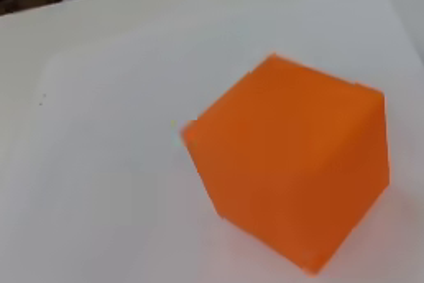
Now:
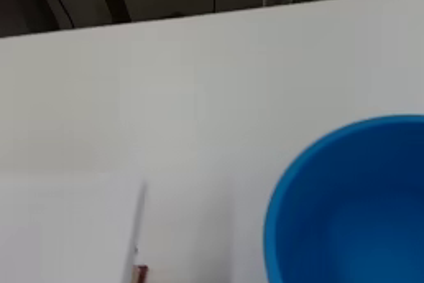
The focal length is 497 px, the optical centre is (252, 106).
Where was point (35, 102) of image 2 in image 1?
[188, 17]
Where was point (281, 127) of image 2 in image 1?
out of view
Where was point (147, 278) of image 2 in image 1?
hidden
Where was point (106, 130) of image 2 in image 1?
[266, 26]
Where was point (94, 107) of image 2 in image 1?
[247, 13]
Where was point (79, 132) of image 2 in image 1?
[240, 31]
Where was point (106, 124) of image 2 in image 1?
[264, 22]
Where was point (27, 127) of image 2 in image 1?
[187, 35]
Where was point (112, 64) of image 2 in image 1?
out of view
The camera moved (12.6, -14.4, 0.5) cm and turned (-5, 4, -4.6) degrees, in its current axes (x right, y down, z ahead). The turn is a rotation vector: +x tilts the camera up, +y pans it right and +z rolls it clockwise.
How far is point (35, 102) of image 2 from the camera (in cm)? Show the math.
Same point in image 1: (188, 17)
Lens distortion: small
Corrected for the turn = (188, 17) rotated by (5, -4, 4.6) degrees = (160, -36)
Disparity in y = -36 − 102 = -138 px
Pixels from centre = -36 − 106 = -142 px
Depth = (focal length × move down − pixels from centre × move ahead) ÷ disparity = (497 × (-14.4) − (-142) × 0.5) ÷ (-138) = (-7156.8 − (-71)) ÷ (-138) = -7085.8 ÷ (-138) = 51.3 cm
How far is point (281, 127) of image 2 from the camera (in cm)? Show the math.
Same point in image 1: out of view, so can't triangulate
Depth by eye ≈ 45.2 cm
